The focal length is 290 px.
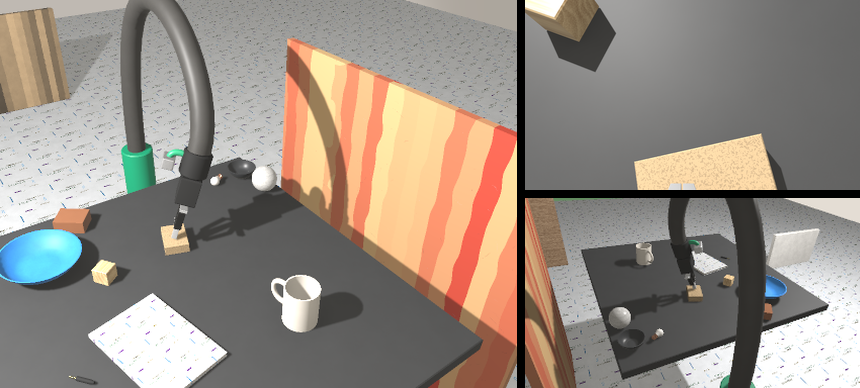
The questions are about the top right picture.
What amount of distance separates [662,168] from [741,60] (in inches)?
3.77

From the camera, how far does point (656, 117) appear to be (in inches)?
8.03

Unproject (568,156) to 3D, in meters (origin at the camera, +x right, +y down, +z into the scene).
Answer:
(-0.089, 0.044, 0.204)

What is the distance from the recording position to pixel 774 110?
0.194m

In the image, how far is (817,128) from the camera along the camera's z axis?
0.187 meters

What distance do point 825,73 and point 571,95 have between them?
0.186 metres

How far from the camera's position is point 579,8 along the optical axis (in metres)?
0.218

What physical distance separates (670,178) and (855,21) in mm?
170

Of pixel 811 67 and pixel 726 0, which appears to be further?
pixel 726 0

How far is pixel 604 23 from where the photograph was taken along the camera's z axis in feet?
0.768

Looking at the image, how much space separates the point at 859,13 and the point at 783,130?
104 mm

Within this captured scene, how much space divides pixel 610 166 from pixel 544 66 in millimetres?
100

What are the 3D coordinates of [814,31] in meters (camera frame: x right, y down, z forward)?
(0.089, -0.046, 0.207)

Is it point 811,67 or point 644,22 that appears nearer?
point 811,67

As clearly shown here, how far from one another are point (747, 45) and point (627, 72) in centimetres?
9.3

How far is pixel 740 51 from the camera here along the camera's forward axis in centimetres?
21.0

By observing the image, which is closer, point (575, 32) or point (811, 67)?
point (811, 67)

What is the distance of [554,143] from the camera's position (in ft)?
0.684

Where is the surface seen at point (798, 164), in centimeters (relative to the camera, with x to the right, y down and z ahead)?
(6.7, 4.4, 18.2)

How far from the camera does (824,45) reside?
7.99 inches

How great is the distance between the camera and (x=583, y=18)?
0.741 ft
